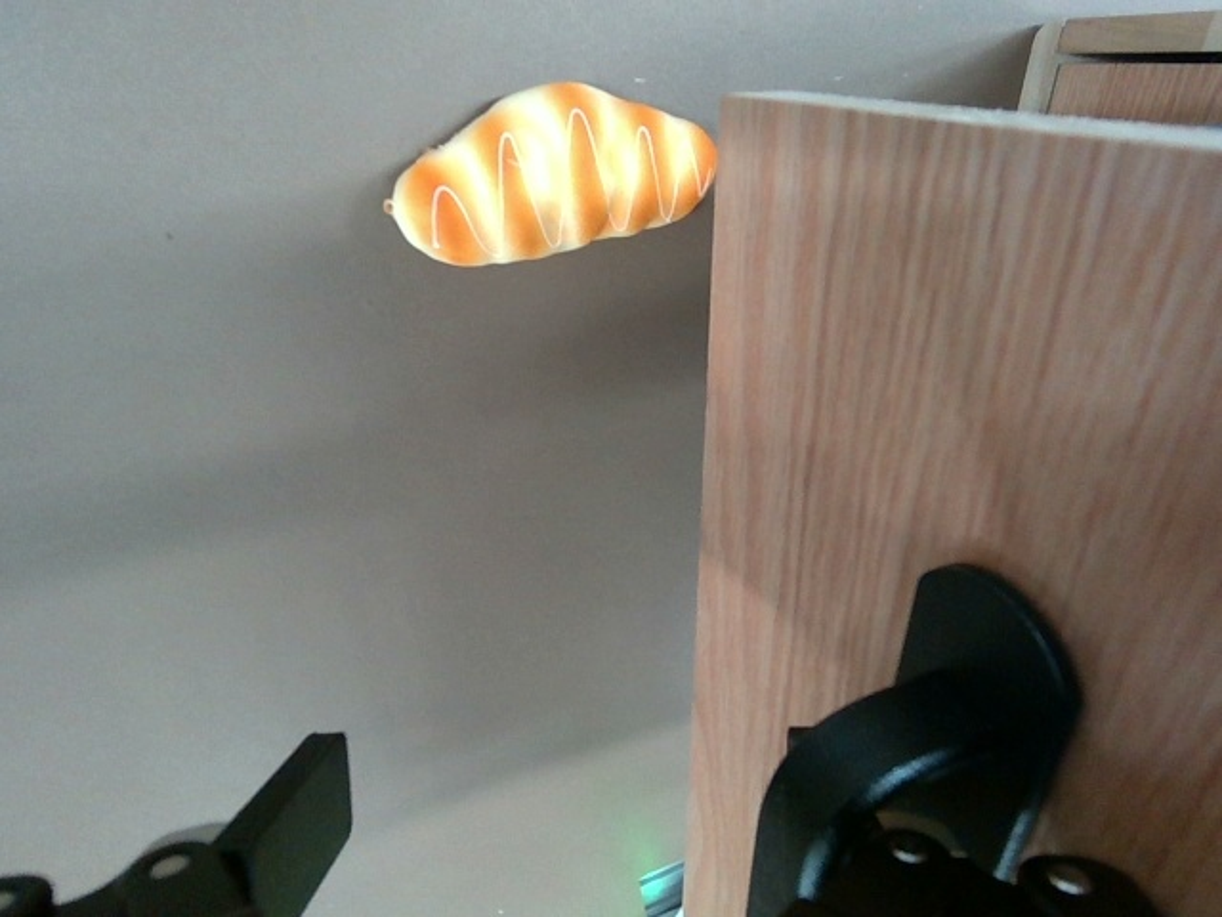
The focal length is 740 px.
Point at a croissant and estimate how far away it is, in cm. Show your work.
Pixel: (554, 172)
Edges: (384, 211), (704, 130)
Apparent span = √((704 − 384)² + (211 − 130)²) = 330 px
Physical span ≈ 13.5 cm
Depth = focal length × physical span ÷ apparent span = 740 × 13.5 ÷ 330 = 30.3 cm
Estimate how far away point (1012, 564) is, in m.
0.114
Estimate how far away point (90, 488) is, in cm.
30.9
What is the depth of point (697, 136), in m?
0.306
